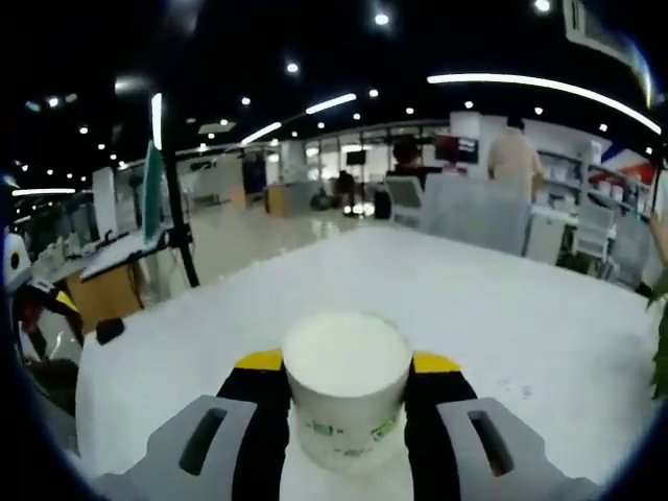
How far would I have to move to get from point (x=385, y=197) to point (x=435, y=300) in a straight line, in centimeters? Looks like 389.0 cm.
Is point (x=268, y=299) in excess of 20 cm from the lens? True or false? True.
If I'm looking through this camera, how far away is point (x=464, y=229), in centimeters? Point (x=464, y=229) sits about 76.6 cm away.
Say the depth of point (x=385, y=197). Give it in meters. It's about 4.088 m away.
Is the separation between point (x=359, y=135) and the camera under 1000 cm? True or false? True.
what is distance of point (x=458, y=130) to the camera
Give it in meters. Depth: 3.794 m.
